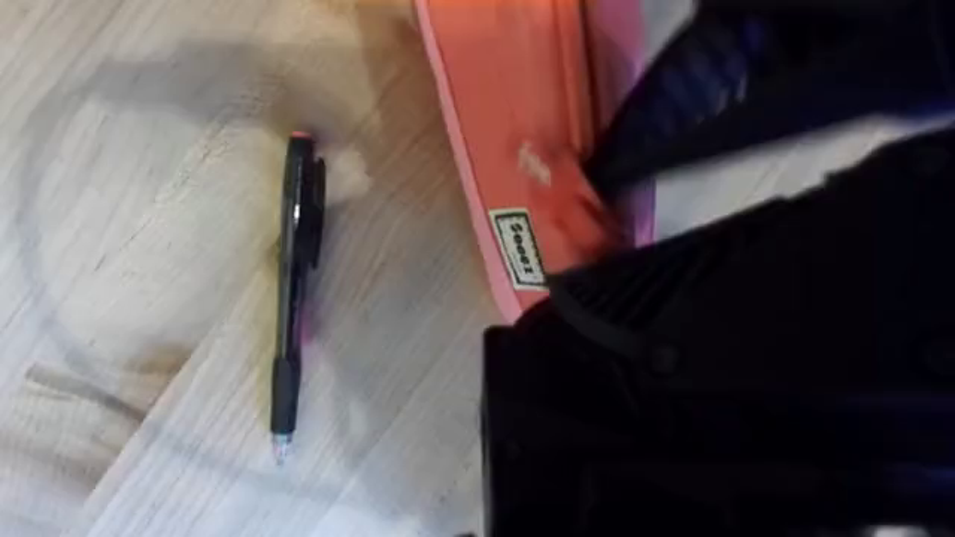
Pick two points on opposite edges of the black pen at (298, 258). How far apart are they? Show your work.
True span ≈ 14.4 cm
Endpoints: (286, 457), (307, 134)
Span in the image = √((307 - 286)² + (457 - 134)²) = 324 px
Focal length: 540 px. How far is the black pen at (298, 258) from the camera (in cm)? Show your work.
Distance from the camera = focal length × true span / span in the image = 540 × 14.4 / 324 = 24.0 cm
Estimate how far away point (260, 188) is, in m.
0.226
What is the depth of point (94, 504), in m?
0.229
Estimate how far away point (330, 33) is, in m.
0.224
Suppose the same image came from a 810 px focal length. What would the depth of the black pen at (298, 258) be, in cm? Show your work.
Distance from the camera = focal length × true span / span in the image = 810 × 14.4 / 324 = 36.0 cm
